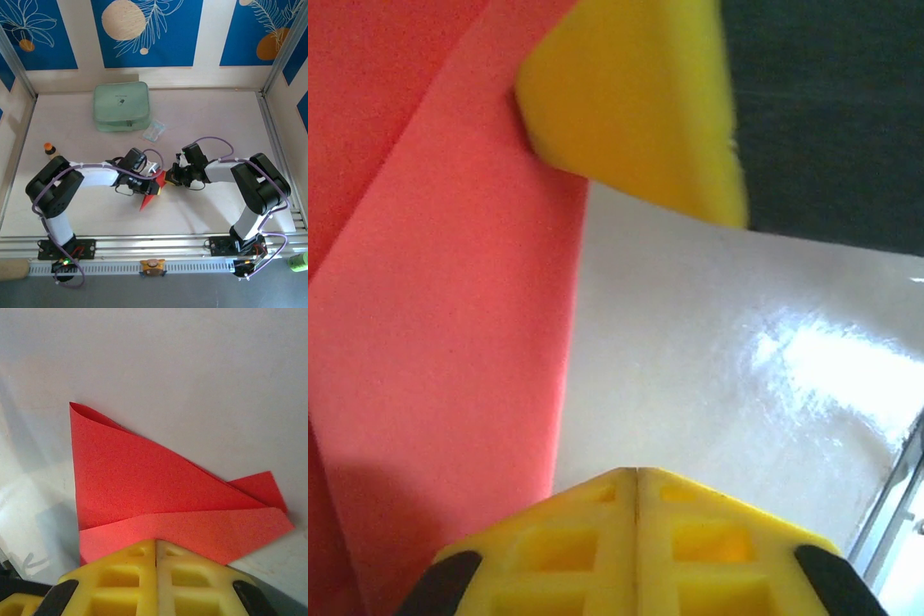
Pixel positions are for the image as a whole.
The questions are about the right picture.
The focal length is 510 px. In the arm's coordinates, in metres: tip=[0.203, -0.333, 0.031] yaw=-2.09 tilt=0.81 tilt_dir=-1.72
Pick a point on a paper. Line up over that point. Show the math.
Paper: at (411, 334)
Spot straight below the gripper: (583, 465)
Offset right in the image ≈ -0.032 m
Offset up in the image ≈ 0.034 m
Image right, in the arm's axes = (cos(yaw), sin(yaw)) = (cos(-2.09), sin(-2.09)) = (-0.496, -0.868)
Image up, in the arm's axes = (-sin(yaw), cos(yaw)) = (0.868, -0.496)
Move = offset right × image right + offset up × image up = -0.032 × (-0.496, -0.868) + 0.034 × (0.868, -0.496) = (0.045, 0.011) m
Target = tip + move = (0.203, -0.333) + (0.045, 0.011) = (0.248, -0.322) m
Distance to move = √(0.045² + 0.011²) = 0.046 m
Lined up to begin with (within 0.02 m)? 0.046 ≥ 0.02, so no
